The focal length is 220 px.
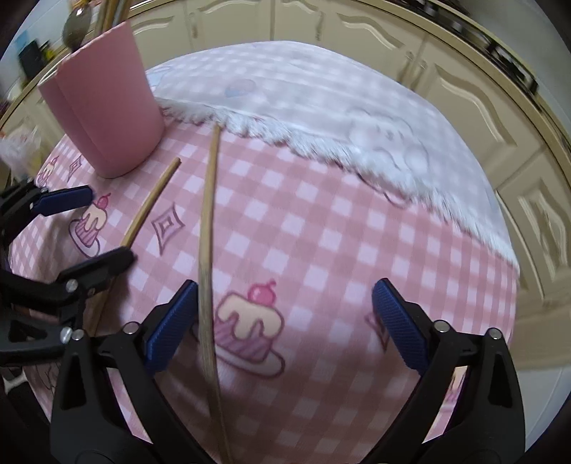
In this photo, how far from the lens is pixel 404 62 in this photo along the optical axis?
0.449 m

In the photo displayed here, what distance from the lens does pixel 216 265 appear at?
118mm

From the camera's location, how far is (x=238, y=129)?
6.16 inches

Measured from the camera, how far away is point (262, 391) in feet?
0.294

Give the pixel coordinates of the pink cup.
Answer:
[107,107]

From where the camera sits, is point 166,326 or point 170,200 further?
point 170,200

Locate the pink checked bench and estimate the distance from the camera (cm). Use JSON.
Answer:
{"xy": [321, 214], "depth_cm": 13.4}

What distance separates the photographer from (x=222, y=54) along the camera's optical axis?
0.222 meters

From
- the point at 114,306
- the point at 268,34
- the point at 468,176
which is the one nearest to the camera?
the point at 114,306

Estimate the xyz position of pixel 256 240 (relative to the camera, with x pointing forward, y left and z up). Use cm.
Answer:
(12.5, 1.8, -1.2)

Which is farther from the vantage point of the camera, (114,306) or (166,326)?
(114,306)

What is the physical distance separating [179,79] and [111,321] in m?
0.247

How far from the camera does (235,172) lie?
14.3 cm

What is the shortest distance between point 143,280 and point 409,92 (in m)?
0.315

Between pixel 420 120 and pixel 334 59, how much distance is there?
134 mm

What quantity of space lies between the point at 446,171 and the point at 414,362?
0.163 m

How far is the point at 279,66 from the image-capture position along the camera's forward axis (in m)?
0.204

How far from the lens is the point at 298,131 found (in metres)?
0.157

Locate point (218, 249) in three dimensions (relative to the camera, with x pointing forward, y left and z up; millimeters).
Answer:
(121, 40, -17)
